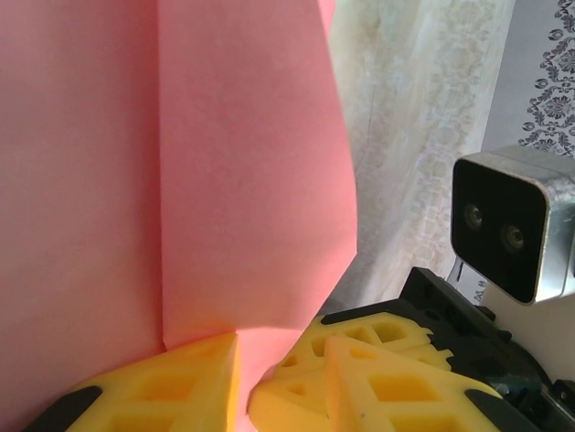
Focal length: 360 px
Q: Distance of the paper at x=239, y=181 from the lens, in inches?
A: About 3.1 in
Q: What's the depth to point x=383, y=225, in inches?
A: About 8.1 in
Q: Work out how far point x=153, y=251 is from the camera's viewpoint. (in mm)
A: About 73 mm
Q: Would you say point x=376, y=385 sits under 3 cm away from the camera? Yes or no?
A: No
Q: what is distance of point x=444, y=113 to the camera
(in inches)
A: About 10.2 in
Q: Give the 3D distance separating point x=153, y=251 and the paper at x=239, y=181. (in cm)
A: About 2.3 cm
